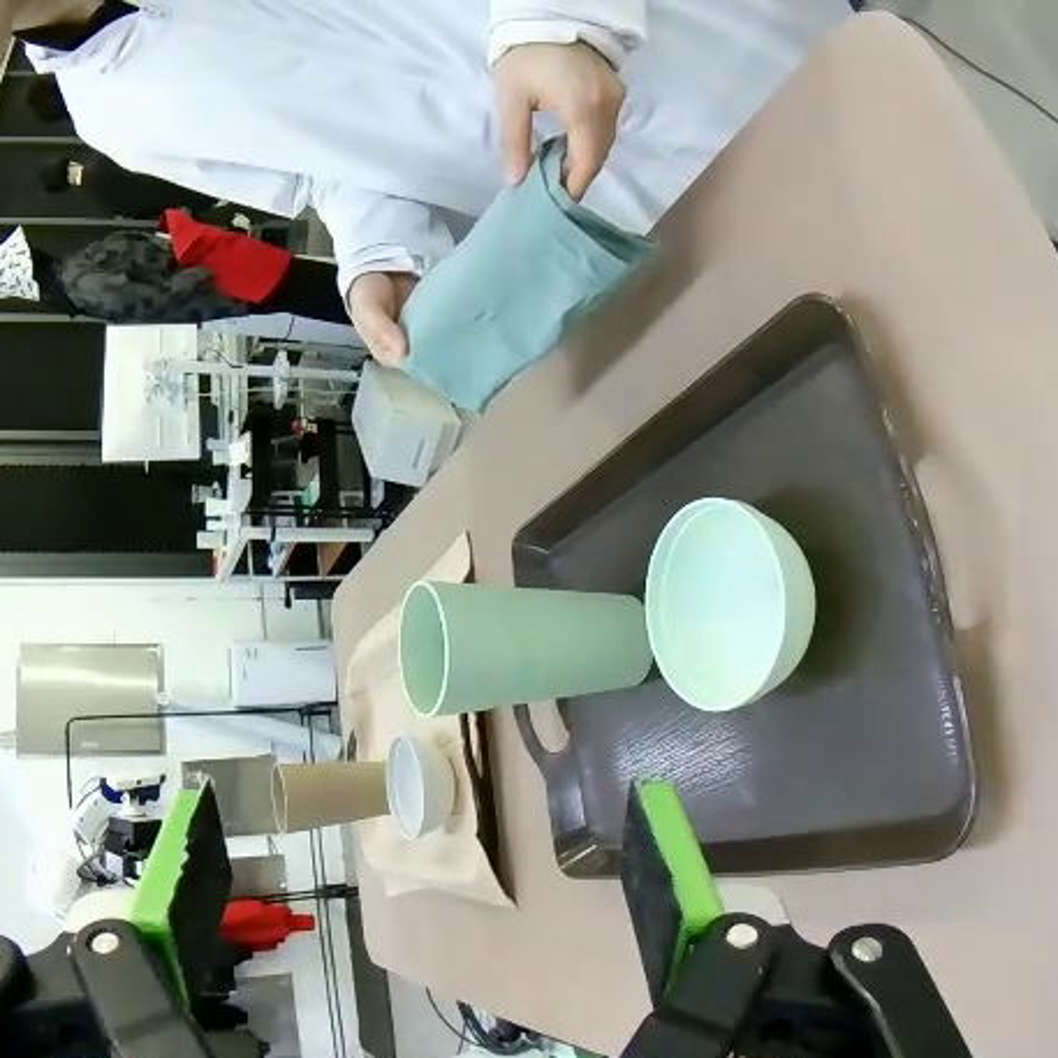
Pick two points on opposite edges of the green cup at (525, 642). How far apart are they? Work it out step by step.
True size ≈ 7.1 cm
Opposite edges: (525, 589), (525, 702)
Apparent size = 702 - 589 = 113 px
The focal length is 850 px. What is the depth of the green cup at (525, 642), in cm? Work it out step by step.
Distance from the camera = focal length · true size / apparent size = 850 · 7.1 / 113 = 53.4 cm
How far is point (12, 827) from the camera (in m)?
4.01
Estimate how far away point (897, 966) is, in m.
0.09
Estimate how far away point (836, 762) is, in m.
0.40
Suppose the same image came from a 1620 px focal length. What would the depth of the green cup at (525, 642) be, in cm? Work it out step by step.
Distance from the camera = focal length · true size / apparent size = 1620 · 7.1 / 113 = 101.8 cm
